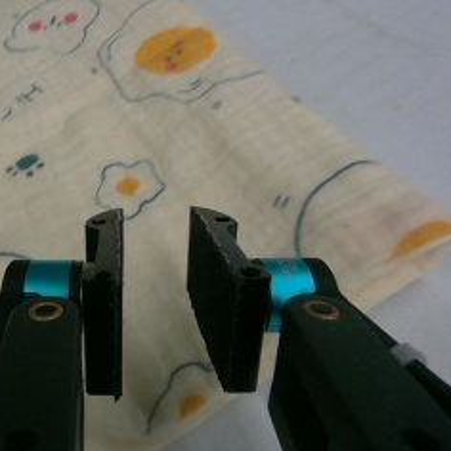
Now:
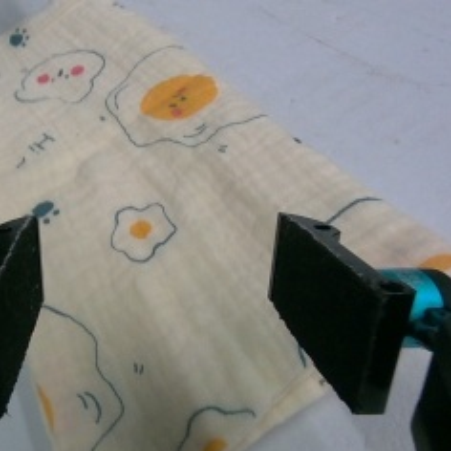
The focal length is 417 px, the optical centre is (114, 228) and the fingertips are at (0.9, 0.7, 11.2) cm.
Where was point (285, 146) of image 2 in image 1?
[282, 104]
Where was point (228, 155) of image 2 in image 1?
[222, 113]
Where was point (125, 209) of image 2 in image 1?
[112, 165]
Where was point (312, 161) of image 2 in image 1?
[309, 121]
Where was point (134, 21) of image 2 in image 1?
out of view
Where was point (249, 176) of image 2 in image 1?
[243, 135]
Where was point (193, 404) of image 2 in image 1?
[176, 359]
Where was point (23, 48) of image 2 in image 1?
out of view
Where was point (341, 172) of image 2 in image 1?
[338, 134]
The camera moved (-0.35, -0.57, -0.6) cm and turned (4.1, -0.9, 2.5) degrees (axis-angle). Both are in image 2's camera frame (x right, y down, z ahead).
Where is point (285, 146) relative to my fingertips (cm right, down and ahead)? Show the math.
Same point in image 1: (282, 104)
Lens distortion: small
Corrected for the turn = (282, 104) rotated by (-4.1, 0.9, -2.5) degrees = (282, 128)
Parallax in y = 128 − 146 = -18 px
Pixels from centre = 128 − 228 = -100 px
Depth = (focal length × move down − pixels from centre × move ahead) / parallax = (417 × (-0.57) − (-100) × (-0.6)) / (-18) = (-237.69 − 60) / (-18) = -297.69 / (-18) = 16.5 cm
Right of the camera = (x − centre x) × depth / focal length = (285 − 114) × 16.5 / 417 = 6.8 cm
Down from the camera = (y − centre y) × depth / focal length = (146 − 228) × 16.5 / 417 = -3.2 cm
Offset = (right, down, depth) − fingertips = (6.8, -3.2, 16.5) − (0.9, 0.7, 11.2) = (5.9, -3.9, 5.3) cm
If I closed now, would that point be between the fingertips? no
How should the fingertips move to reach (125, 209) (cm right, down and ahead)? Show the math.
Same point in image 1: (112, 165)
Lens distortion: small
Corrected for the turn = (112, 165) rotated by (-4.1, 0.9, -2.5) degrees = (116, 195)
Parallax in y = 195 − 209 = -14 px
Pixels from centre = 195 − 228 = -33 px
Depth = (focal length × move down − pixels from centre × move ahead) / parallax = (417 × (-0.57) − (-33) × (-0.6)) / (-14) = (-237.69 − 19.8) / (-14) = -257.49 / (-14) = 18.4 cm
Right of the camera = (x − centre x) × depth / focal length = (125 − 114) × 18.4 / 417 = 0.5 cm
Down from the camera = (y − centre y) × depth / focal length = (209 − 228) × 18.4 / 417 = -0.8 cm
Offset = (right, down, depth) − fingertips = (0.5, -0.8, 18.4) − (0.9, 0.7, 11.2) = (-0.4, -1.5, 7.2) cm
If I closed now, would that point be between the fingertips? no
